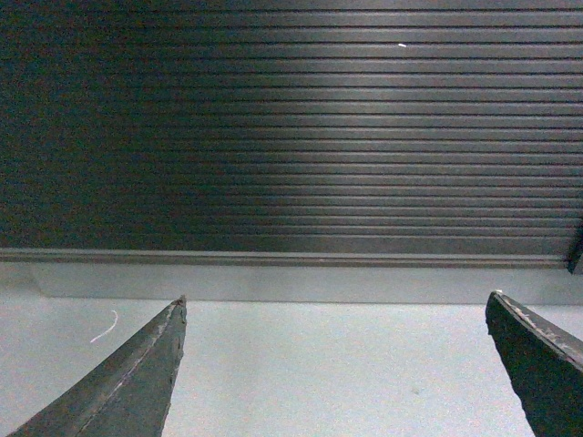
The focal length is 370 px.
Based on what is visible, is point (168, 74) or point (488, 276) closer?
point (168, 74)

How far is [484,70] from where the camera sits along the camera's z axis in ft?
1.97

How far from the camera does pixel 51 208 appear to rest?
75.3 cm

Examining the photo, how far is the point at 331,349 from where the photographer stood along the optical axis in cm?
79.2

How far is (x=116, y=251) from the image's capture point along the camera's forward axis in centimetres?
80.7

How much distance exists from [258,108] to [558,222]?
24.83 inches

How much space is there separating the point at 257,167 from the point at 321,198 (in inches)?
5.42

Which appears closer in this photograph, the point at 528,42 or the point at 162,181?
the point at 528,42

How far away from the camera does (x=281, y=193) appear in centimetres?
71.7

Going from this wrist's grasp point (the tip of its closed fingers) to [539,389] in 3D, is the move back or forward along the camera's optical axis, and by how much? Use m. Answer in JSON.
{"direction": "back", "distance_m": 0.023}

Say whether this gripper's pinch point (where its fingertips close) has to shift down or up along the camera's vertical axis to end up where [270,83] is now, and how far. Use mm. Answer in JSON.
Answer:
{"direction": "up", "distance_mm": 266}

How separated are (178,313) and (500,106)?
27.34 inches

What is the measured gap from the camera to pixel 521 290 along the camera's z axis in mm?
868

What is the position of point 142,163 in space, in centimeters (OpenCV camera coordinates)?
(-29.8, -11.9, 69.5)

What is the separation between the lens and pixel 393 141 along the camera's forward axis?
662 mm

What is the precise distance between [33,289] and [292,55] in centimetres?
91.4

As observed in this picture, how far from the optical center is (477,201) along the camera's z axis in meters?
0.71

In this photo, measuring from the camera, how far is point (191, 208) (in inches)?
29.08

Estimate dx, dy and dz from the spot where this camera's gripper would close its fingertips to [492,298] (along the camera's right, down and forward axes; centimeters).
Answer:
(4.7, -0.2, 0.4)

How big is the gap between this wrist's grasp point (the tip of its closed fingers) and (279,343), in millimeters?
744

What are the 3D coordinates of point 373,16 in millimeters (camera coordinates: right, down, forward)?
(118, -328, 569)

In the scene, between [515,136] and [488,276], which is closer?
[515,136]

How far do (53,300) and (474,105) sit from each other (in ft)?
3.46

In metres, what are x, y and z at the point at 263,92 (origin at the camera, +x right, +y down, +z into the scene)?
(-0.060, -0.230, 0.627)

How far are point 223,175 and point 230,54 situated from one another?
8.46 inches
